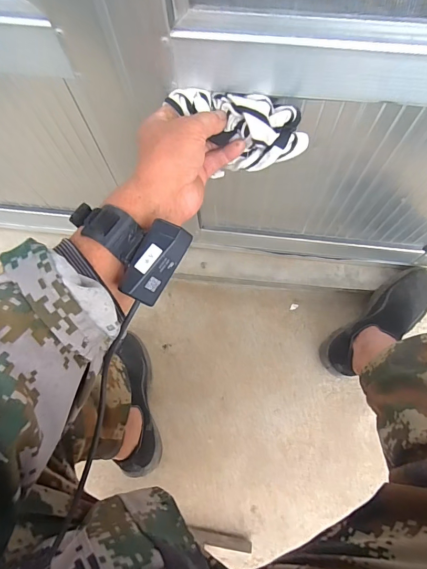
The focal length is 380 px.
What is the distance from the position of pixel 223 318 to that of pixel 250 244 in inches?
7.27

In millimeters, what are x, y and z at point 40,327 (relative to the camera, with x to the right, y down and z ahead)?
(-129, 32, 279)

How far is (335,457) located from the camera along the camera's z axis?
77.4 cm

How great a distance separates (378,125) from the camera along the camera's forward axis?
1.442 ft

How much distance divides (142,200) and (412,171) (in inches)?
15.36

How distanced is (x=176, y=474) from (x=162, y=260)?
24.60 inches

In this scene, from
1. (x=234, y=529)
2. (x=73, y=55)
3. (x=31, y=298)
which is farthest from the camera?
(x=234, y=529)

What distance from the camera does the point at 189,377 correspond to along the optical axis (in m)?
0.833

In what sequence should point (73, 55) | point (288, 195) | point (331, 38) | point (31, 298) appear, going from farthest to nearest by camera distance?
point (288, 195) > point (73, 55) > point (331, 38) > point (31, 298)

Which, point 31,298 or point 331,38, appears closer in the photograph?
point 31,298

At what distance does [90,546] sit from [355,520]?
303 millimetres

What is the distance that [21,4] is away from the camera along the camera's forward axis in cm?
34.8

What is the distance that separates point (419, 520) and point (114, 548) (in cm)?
30.8

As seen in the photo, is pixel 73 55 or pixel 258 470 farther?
pixel 258 470

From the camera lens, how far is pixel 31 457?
0.900 feet

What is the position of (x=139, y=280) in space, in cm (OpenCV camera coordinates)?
(-5.9, -0.3, 30.3)

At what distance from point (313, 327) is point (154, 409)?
39.6 cm

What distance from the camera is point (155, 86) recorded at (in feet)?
1.341

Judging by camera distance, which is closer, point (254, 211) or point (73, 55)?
point (73, 55)

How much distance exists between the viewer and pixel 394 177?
21.00 inches

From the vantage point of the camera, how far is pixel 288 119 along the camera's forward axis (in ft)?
1.252

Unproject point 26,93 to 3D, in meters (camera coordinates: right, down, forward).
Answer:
(-0.236, -0.241, 0.477)

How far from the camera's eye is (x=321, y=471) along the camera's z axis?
0.771m
